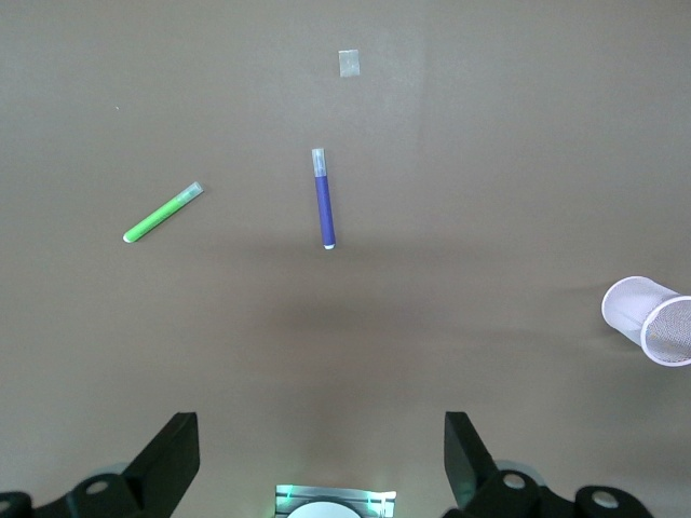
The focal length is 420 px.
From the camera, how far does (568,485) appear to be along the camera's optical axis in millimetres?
658

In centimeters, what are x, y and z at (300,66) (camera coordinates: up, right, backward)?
(24.0, -5.9, -50.7)

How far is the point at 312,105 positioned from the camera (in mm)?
519

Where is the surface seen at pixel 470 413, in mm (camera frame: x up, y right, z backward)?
(-227, 183, -630)

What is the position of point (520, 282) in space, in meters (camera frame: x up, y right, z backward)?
(-0.025, 0.235, -0.570)

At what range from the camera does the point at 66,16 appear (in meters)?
0.504

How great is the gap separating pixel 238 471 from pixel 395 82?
2.071 feet

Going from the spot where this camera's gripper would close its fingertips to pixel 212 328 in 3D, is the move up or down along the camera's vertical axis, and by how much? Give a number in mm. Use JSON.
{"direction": "down", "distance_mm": 33}

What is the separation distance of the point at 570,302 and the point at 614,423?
0.215m

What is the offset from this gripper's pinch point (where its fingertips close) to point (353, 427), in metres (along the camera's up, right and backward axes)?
(-0.192, 0.018, -0.482)

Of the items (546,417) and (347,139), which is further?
(546,417)

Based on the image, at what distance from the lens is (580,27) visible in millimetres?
482

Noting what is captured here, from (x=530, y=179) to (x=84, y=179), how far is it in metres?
0.587

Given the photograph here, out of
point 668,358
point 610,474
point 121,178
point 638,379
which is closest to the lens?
point 668,358

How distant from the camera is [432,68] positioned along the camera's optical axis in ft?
1.645

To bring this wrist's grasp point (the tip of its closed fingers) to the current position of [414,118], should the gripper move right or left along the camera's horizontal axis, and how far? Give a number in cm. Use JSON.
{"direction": "right", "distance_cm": 9.1}

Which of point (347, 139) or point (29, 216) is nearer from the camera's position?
point (347, 139)

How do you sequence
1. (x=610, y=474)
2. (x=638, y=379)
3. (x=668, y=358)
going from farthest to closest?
(x=610, y=474) > (x=638, y=379) > (x=668, y=358)

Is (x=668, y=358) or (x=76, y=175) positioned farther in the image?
(x=76, y=175)

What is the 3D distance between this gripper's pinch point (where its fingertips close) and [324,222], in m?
0.401

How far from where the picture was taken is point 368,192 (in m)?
0.546

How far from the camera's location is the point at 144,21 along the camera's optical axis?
1.644 feet

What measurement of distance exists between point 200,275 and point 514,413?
50.6cm

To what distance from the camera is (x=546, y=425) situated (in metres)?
0.630

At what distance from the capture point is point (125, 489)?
10.4cm

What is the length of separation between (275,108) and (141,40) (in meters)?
0.181

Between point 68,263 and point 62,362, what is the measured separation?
16.3 centimetres
